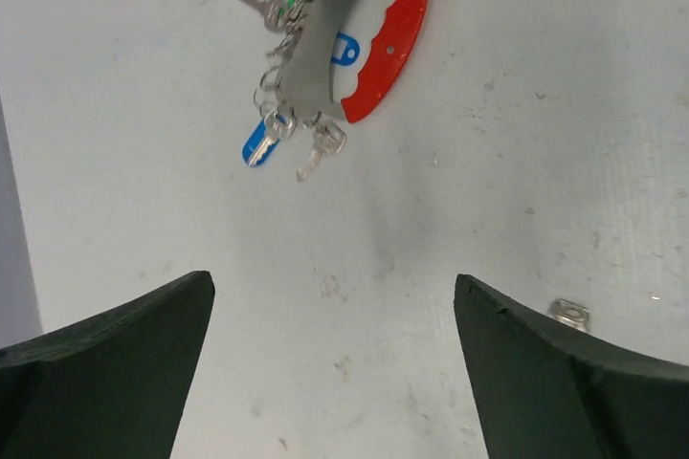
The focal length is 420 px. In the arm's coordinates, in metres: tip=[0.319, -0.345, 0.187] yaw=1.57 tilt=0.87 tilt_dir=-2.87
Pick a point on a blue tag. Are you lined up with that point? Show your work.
Blue tag: at (256, 143)
Going straight down, the gripper lands at: (412, 244)
Gap right in the picture ≈ -0.131 m
Gap up in the picture ≈ 0.080 m
Picture right, in the arm's axes = (cos(yaw), sin(yaw)) = (cos(1.57), sin(1.57)) = (0.001, 1.000)
Picture up, in the arm's axes = (-sin(yaw), cos(yaw)) = (-1.000, 0.001)
Move = gap right × picture right + gap up × picture up = -0.131 × (0.001, 1.000) + 0.080 × (-1.000, 0.001) = (-0.080, -0.131) m
Target = tip + move = (0.319, -0.345) + (-0.080, -0.131) = (0.239, -0.476) m
Length of the move = √((-0.080)² + (-0.131)²) = 0.153 m
Lined up (within 0.02 m)? 0.153 ≥ 0.02, so no
